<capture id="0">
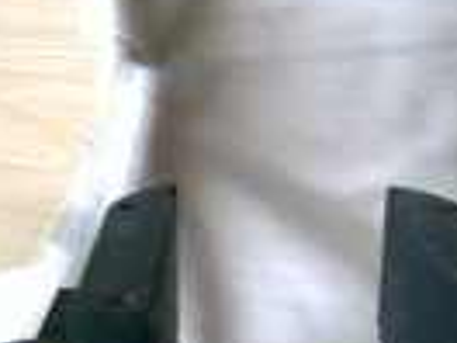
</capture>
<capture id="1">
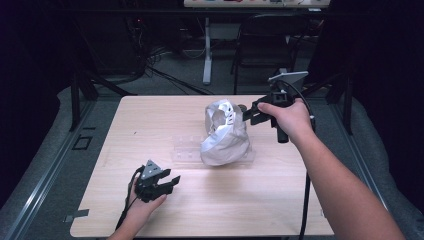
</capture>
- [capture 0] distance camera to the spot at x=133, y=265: 8.2 cm.
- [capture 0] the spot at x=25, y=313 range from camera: 36.6 cm.
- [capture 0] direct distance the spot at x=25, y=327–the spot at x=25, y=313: 0.7 cm.
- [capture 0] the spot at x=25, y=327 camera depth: 36.6 cm.
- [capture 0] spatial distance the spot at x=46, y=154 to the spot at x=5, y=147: 4.5 cm.
